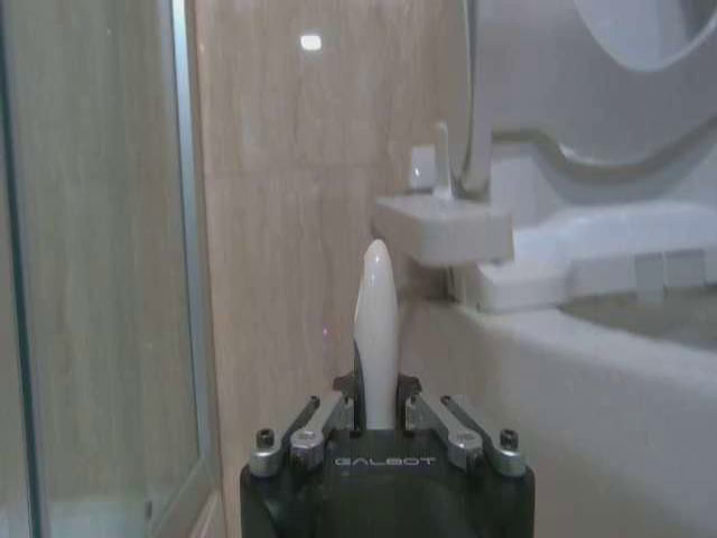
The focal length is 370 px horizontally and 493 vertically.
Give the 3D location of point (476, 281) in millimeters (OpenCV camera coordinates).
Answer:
(113, 4, 354)

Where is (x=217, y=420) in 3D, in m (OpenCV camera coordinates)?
(-0.265, 0.201, 0.672)

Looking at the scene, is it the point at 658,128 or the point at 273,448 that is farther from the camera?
the point at 658,128

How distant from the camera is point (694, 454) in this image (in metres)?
0.169

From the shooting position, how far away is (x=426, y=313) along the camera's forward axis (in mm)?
437

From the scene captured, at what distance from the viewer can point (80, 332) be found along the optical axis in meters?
0.407

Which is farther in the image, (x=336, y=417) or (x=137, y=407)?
(x=137, y=407)

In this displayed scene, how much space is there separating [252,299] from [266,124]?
0.821ft

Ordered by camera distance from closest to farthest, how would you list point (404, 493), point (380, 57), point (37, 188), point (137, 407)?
point (404, 493) → point (37, 188) → point (137, 407) → point (380, 57)

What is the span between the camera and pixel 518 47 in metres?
0.371

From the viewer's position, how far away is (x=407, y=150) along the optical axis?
0.714 m

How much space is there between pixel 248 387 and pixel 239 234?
0.214 meters

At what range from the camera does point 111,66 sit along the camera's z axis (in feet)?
1.588

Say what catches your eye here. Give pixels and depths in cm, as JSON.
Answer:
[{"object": "toilet brush", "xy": [375, 328], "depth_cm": 17.8}]

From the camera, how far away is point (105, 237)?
460mm

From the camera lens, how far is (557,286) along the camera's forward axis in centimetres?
34.6

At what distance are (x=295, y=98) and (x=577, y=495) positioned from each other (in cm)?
64.7

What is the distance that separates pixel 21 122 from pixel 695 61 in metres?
0.671
